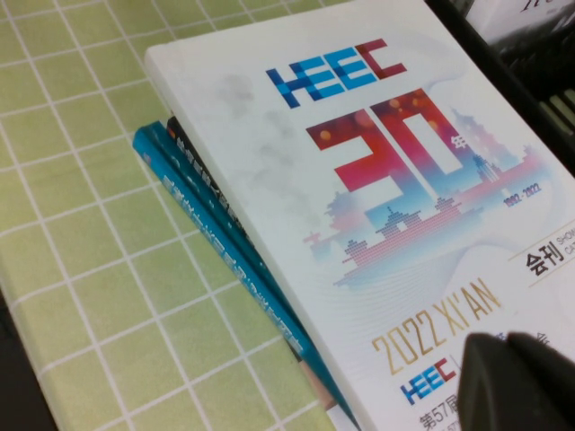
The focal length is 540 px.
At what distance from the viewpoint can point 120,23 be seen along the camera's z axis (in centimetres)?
50.2

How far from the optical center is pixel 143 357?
1.165 ft

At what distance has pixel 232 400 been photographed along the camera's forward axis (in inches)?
13.94

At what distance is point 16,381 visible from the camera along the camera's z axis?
339 mm

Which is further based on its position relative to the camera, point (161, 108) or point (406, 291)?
point (161, 108)

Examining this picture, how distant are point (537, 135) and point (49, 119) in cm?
36.9

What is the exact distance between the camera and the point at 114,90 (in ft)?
1.514

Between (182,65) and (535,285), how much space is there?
243 mm

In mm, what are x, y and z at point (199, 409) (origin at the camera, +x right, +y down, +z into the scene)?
(-52, 119, 348)

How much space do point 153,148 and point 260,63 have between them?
9.3cm

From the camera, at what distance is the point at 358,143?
0.337m

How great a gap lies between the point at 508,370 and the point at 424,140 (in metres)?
0.274

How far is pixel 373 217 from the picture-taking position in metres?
0.311

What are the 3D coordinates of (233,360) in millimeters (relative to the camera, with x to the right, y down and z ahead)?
(-32, 93, 366)

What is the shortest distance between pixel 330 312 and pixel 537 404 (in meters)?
0.193

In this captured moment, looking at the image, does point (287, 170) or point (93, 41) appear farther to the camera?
point (93, 41)

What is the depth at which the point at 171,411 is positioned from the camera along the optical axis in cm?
34.4

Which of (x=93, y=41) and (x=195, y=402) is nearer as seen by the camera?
(x=195, y=402)

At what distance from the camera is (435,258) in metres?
0.306

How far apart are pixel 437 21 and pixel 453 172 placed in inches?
5.69

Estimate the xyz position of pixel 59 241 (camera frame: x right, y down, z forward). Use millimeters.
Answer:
(-154, 14, 382)
